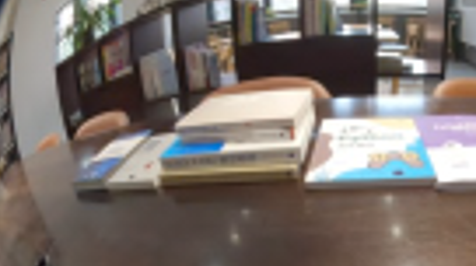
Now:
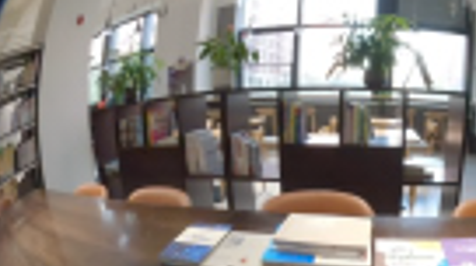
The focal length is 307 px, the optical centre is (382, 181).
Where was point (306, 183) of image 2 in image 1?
hidden
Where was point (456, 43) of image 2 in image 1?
out of view
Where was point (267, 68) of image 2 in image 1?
out of view
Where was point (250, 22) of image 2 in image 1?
out of view
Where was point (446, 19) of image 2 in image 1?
out of view
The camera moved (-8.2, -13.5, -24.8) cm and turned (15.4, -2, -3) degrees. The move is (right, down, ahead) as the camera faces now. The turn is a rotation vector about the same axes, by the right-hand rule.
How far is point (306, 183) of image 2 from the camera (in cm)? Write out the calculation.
Same point in image 1: hidden, so can't triangulate
Depth: about 190.3 cm
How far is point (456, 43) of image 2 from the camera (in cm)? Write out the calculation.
Same point in image 1: out of view, so can't triangulate
Depth: about 607.2 cm
